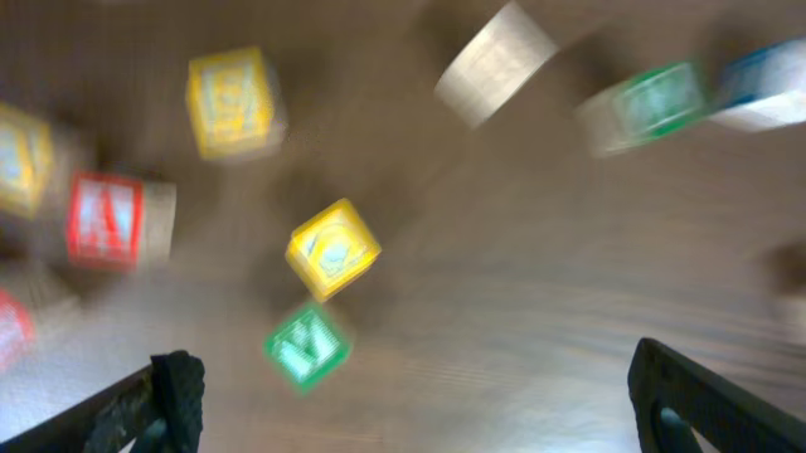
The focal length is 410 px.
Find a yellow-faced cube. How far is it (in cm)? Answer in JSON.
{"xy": [27, 146], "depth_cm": 17.4}
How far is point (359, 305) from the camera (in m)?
0.219
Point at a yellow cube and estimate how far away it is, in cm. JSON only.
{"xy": [334, 249], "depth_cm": 18.6}
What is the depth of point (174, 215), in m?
0.209
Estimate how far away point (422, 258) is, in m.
0.220
